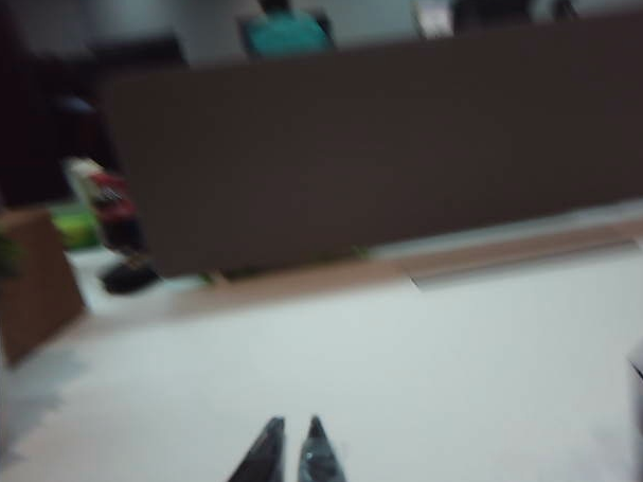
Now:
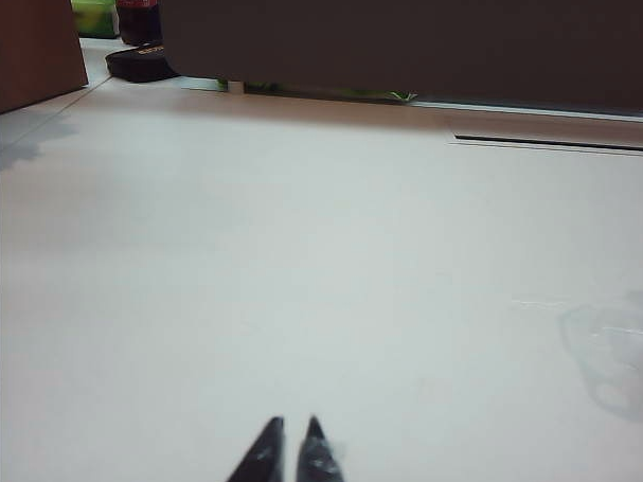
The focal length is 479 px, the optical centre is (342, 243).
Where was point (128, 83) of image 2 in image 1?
[123, 295]
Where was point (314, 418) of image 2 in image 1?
moved
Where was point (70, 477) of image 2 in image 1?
out of view
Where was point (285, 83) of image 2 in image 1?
[260, 266]
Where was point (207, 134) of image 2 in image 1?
[201, 336]
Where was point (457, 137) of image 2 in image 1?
[413, 280]
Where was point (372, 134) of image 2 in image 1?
[343, 299]
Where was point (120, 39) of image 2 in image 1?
[108, 252]
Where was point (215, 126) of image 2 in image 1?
[207, 326]
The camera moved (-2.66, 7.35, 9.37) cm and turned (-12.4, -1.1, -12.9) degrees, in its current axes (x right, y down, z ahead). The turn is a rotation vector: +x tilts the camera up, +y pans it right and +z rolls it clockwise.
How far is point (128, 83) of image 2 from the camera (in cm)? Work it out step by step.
Match in image 1: (123, 295)
Lens distortion: small
Without the rotation = (123, 295) rotated by (12.4, 1.1, 12.9) degrees = (137, 142)
Shift in y = 142 - 83 = 59 px
Pixels from centre = 142 - 243 = -101 px
Depth = (focal length * move down - pixels from centre * move ahead) / shift = (479 * 7.35 - (-101) * 9.37) / 59 = (3520.65 - (-946.37)) / 59 = 4467.02 / 59 = 75.7 cm
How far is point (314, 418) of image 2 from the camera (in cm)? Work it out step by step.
Match in image 1: it moved, so can't triangulate
Depth ~ 26.5 cm
